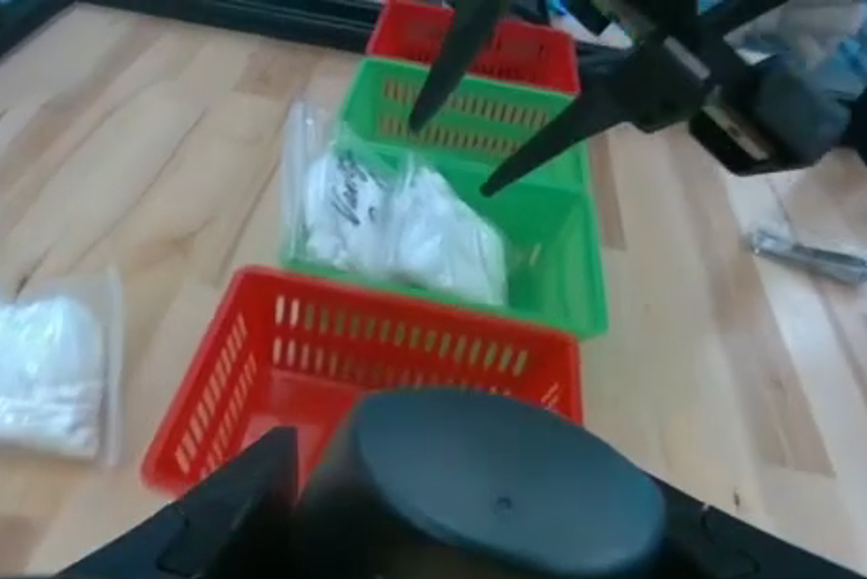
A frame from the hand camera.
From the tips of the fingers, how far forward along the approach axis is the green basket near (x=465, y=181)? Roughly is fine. Approx. 26 centimeters
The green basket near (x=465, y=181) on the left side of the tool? No
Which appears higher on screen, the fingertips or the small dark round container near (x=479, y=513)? The fingertips
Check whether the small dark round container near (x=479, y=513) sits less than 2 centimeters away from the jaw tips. No
